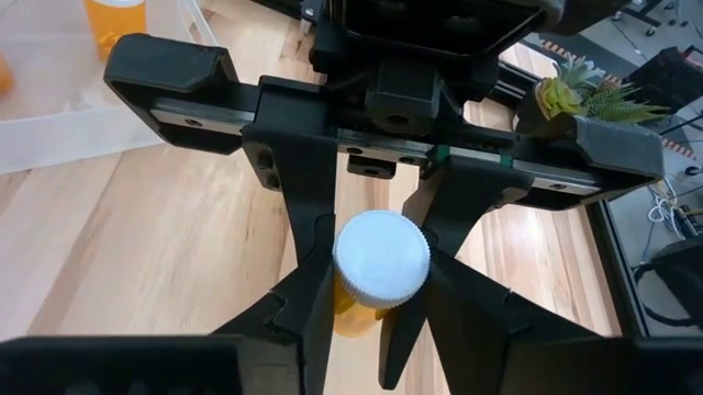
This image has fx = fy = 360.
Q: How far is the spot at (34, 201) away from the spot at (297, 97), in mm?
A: 234 mm
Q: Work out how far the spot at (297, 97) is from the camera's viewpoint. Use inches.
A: 4.4 in
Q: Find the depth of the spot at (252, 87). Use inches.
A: 4.6 in
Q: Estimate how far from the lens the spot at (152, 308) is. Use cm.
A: 23.3 cm
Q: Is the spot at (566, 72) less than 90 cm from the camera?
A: yes
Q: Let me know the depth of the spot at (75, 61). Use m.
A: 0.291 m
